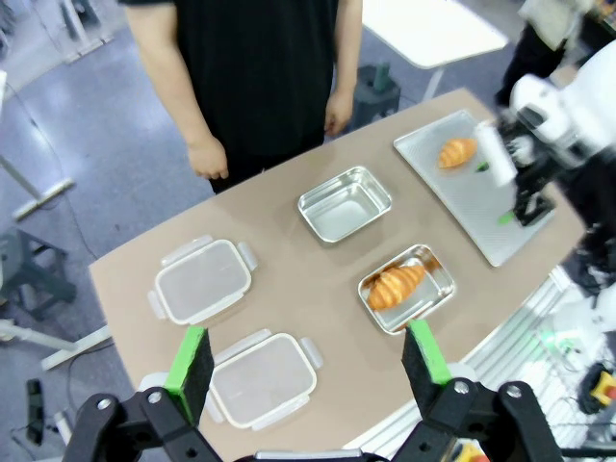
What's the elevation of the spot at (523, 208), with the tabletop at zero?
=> 0.329 meters
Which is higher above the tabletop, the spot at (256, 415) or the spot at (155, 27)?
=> The spot at (155, 27)
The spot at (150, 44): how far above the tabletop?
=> 0.341 meters
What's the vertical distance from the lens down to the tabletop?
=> 0.683 meters
